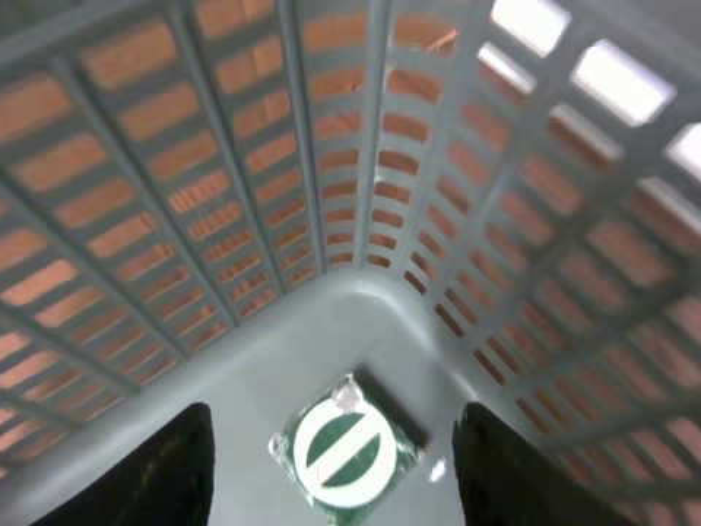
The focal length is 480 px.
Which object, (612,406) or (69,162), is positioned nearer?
(69,162)

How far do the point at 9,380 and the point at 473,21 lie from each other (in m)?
0.242

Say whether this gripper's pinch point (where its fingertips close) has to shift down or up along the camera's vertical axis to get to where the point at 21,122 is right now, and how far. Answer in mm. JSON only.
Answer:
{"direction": "up", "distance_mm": 75}

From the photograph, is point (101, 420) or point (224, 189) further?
point (101, 420)

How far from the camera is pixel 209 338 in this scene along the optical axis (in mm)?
288

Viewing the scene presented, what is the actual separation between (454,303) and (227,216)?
141mm

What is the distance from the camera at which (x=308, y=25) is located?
17.0cm

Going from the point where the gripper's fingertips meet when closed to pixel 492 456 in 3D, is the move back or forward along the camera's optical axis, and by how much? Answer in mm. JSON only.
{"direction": "back", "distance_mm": 20}

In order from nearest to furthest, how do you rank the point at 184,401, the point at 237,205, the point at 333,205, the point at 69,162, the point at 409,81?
1. the point at 69,162
2. the point at 409,81
3. the point at 237,205
4. the point at 333,205
5. the point at 184,401

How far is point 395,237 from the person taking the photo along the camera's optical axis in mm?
285

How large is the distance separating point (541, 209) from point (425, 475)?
0.570ft

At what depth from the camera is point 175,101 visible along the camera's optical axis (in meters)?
0.159

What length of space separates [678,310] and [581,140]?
0.214ft

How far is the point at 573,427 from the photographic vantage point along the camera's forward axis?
0.244m

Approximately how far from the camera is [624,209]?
15.8 cm

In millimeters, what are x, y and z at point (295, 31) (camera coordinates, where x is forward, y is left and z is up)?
(168, 20, 83)

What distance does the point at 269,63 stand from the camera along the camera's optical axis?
17.2 cm

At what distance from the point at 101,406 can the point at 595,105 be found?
0.283 metres

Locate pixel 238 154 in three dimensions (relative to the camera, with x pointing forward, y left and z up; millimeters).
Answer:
(194, 46, 45)

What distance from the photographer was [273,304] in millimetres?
306

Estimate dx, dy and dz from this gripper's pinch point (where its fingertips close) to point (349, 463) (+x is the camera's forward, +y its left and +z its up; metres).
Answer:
(0.168, -0.004, -0.078)

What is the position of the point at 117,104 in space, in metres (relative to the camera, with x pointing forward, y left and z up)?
(0.147, 0.074, 0.050)

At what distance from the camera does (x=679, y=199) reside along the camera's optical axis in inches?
5.58

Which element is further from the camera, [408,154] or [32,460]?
[32,460]

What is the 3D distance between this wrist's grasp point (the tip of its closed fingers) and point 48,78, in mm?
122

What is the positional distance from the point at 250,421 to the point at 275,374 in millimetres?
32

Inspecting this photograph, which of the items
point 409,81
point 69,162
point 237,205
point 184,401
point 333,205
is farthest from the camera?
point 184,401
